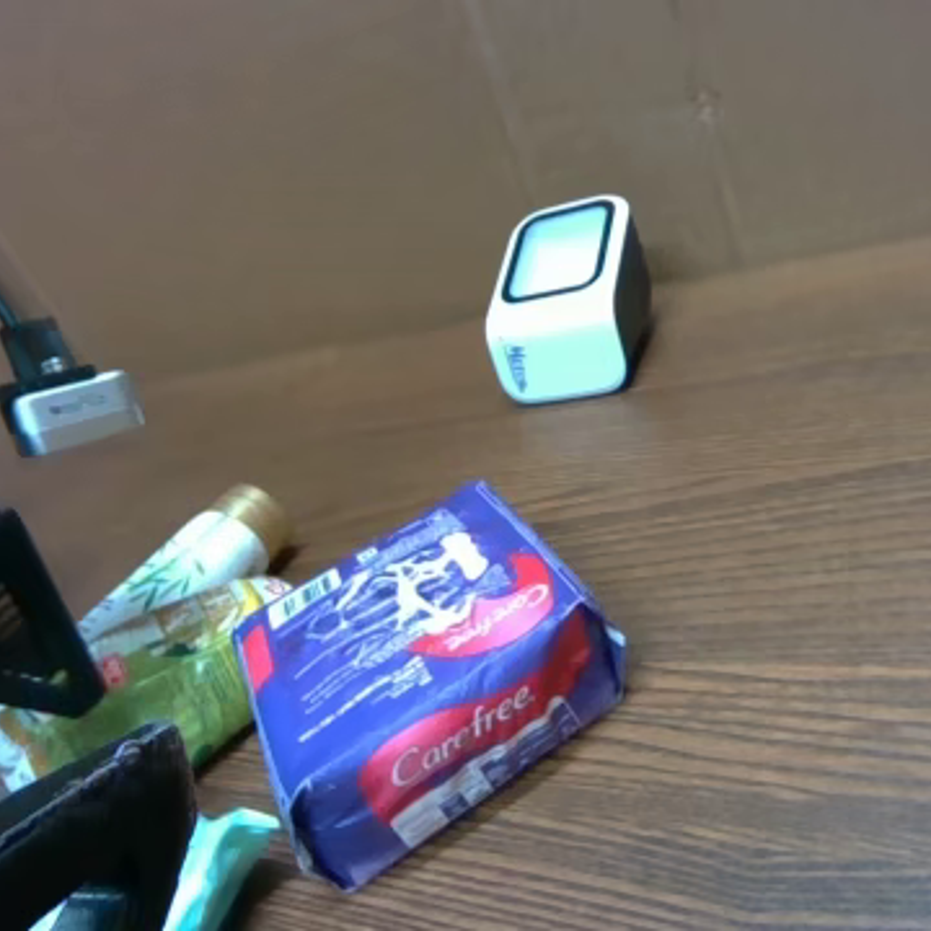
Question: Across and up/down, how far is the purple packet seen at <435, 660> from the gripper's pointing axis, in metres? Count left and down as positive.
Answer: 0.056, 0.115

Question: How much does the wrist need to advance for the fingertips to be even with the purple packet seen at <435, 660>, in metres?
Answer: 0.167

